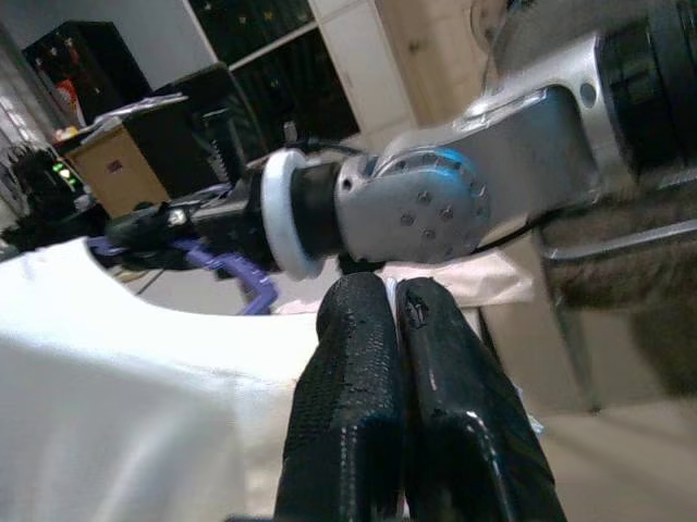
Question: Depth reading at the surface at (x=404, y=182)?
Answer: Its depth is about 18.7 cm.

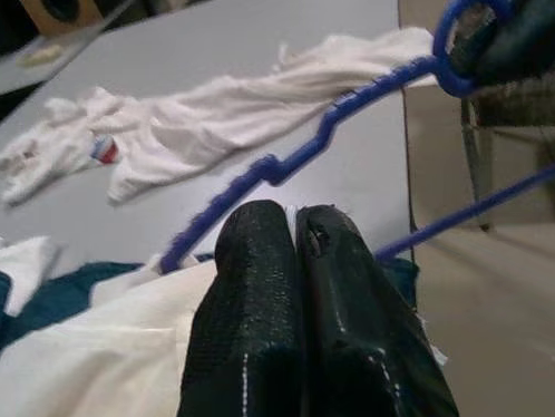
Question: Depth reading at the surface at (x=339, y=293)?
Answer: Its depth is about 6.6 cm.

